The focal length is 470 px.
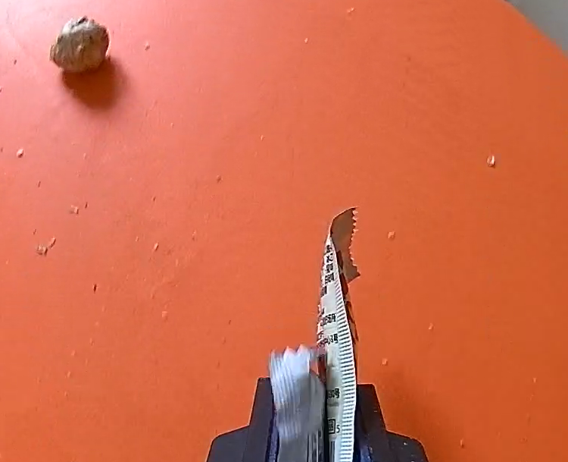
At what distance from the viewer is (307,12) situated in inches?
9.84

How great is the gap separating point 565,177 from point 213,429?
0.21 meters

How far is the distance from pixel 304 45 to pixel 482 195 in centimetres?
12.0

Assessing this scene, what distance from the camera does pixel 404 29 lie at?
0.25m

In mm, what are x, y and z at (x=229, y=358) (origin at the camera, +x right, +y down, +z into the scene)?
(-21, 48, 176)

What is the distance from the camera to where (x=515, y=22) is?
10.59 inches

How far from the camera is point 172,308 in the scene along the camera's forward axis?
0.595 feet

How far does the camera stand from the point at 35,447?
0.507ft

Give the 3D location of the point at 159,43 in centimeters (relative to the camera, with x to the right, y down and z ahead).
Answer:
(-6.7, -10.0, 23.3)

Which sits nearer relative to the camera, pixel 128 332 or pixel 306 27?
pixel 128 332

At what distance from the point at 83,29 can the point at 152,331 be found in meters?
0.14

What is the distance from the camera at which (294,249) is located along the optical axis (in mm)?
195

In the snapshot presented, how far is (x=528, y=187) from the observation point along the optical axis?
218 millimetres

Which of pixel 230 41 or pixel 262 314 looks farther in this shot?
pixel 230 41

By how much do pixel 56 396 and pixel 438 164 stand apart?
0.648 ft

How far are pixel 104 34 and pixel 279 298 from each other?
150mm

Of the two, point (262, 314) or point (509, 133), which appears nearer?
point (262, 314)

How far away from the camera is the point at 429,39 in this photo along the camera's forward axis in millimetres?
251

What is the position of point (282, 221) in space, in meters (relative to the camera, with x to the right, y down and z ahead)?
(0.000, -0.004, 0.199)

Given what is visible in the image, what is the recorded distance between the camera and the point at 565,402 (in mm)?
177

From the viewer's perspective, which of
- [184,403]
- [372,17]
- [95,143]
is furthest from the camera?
[372,17]

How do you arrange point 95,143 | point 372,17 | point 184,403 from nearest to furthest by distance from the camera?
point 184,403
point 95,143
point 372,17

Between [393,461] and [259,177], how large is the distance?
142 millimetres
